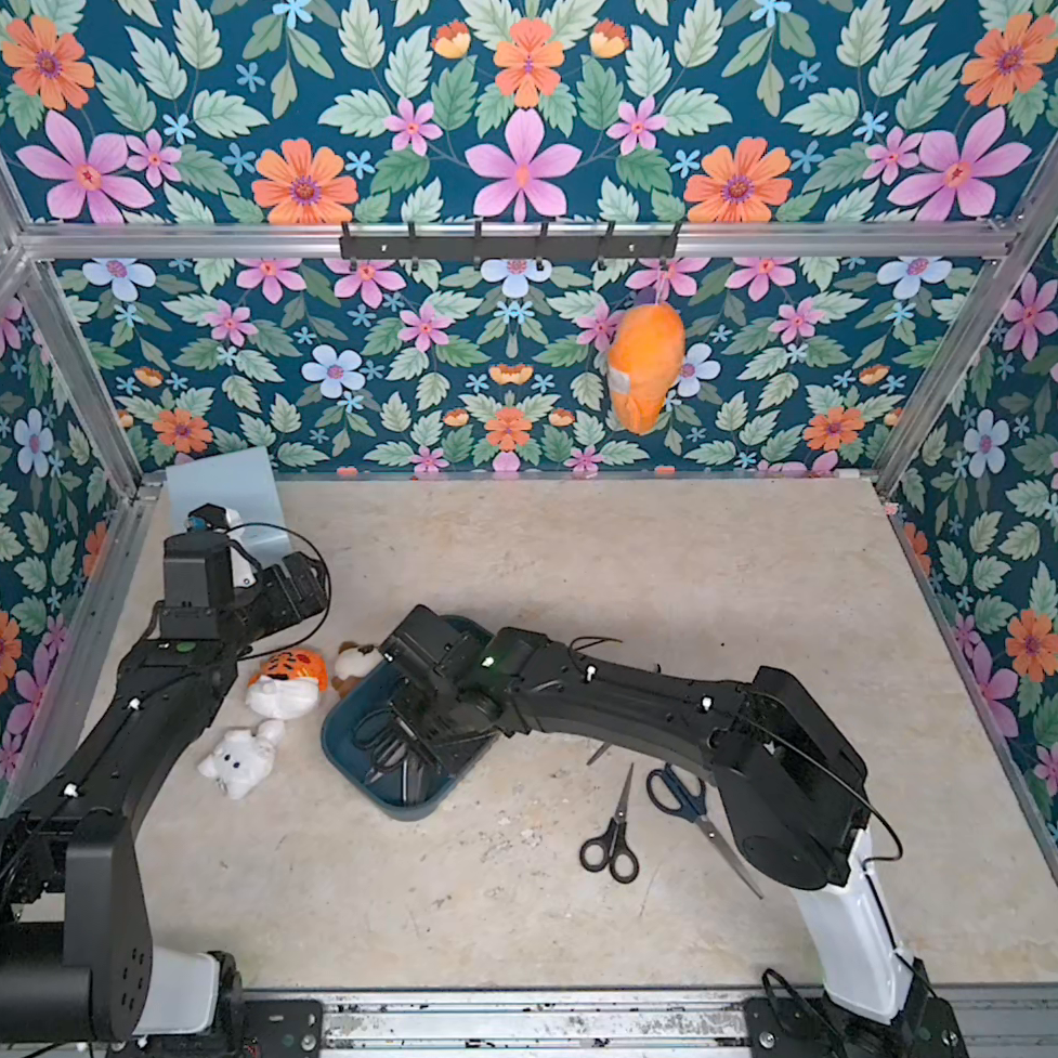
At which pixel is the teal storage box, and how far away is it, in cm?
(355, 705), 91.9 cm
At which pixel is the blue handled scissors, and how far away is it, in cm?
(681, 788), 90.8 cm
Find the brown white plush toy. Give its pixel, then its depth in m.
(355, 663), 0.989 m
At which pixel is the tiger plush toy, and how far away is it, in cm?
(290, 683), 94.0 cm
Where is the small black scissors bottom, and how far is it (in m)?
(613, 851), 0.866 m
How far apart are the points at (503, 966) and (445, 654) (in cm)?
34.3
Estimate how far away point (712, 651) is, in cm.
104.1
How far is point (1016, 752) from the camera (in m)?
0.990
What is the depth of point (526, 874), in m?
0.856
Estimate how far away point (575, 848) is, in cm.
87.0
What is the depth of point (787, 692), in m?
0.540
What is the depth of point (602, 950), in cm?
80.9
